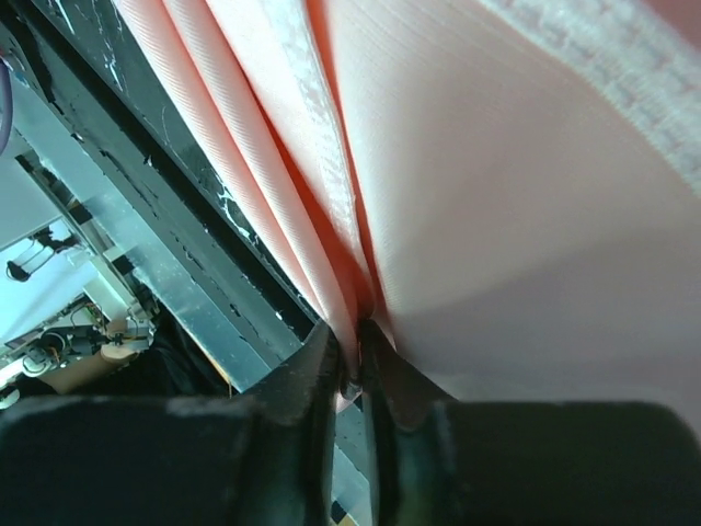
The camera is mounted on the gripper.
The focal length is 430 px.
To line up with the cloth at 468,172, the gripper must shift right.
